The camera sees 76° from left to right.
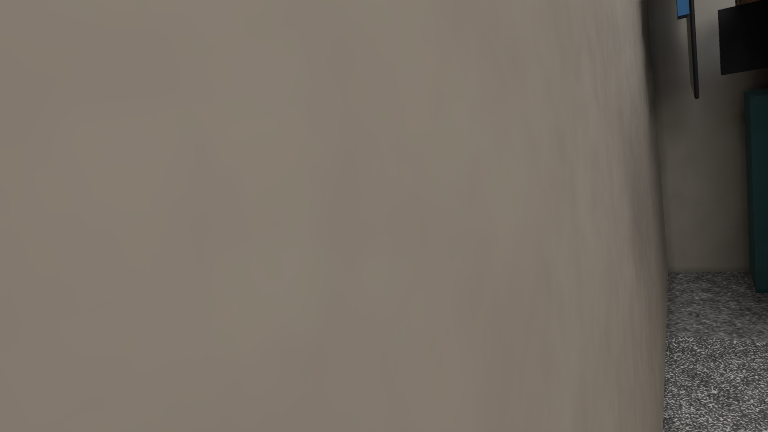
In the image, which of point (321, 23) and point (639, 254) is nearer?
point (321, 23)

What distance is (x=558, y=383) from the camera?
60.6 centimetres

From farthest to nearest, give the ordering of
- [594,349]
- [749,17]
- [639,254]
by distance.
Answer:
1. [749,17]
2. [639,254]
3. [594,349]

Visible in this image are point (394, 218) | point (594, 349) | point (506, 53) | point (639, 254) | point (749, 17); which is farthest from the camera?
point (749, 17)

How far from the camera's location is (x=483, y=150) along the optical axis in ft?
1.40

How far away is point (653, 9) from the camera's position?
10.238 feet

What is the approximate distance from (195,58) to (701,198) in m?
3.83

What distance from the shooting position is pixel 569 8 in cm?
80.9

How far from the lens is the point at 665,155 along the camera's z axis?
334.0 cm

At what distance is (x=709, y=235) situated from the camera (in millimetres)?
3360

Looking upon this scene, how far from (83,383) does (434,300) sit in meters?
0.22

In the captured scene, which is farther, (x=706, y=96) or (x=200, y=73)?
(x=706, y=96)

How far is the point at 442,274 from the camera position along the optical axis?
0.34 metres

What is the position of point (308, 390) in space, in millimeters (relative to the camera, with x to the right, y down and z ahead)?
(-33, 77, 218)

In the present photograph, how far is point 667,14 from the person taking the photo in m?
3.09

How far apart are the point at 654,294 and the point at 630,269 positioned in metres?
0.96

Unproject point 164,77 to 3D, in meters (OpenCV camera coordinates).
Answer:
(-0.074, -0.047, 0.166)

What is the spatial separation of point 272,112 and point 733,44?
10.747 ft

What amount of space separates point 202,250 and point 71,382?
5.6 cm

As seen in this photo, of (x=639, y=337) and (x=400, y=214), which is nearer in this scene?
(x=400, y=214)

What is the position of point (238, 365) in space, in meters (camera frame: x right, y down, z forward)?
(-0.055, 0.056, 0.186)

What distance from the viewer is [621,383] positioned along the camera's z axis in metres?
1.10

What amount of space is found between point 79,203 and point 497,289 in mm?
357
